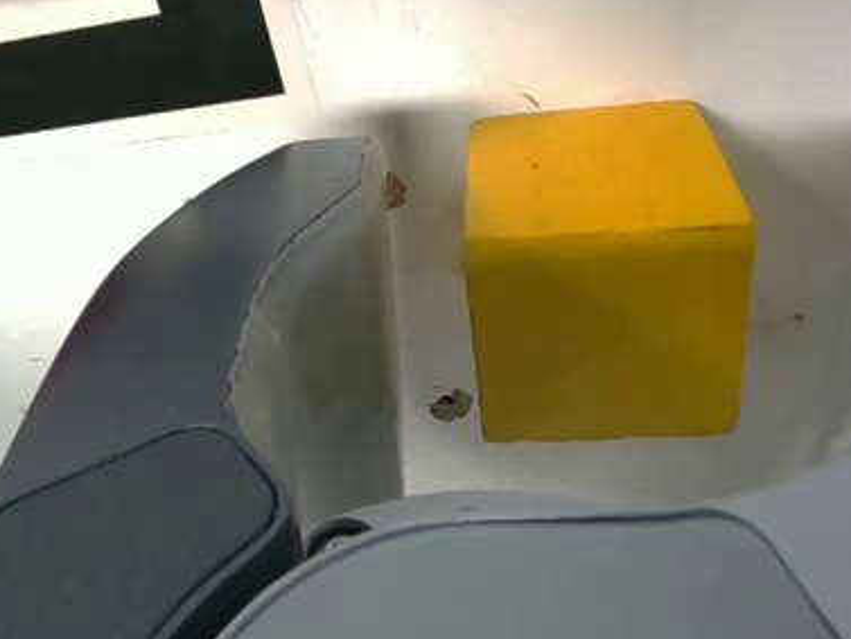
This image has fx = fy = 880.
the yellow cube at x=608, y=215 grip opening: 37 mm
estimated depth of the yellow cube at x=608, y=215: 120 mm
